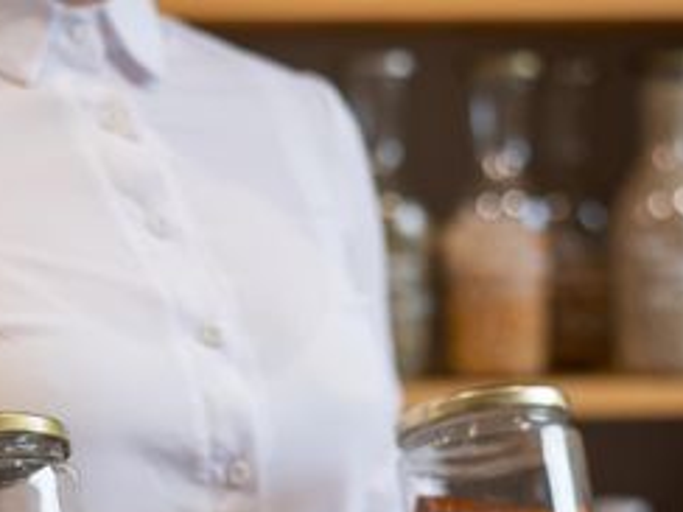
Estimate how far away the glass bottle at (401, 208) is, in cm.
172.9
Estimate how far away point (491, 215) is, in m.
1.725
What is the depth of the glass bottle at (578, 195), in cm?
179.3
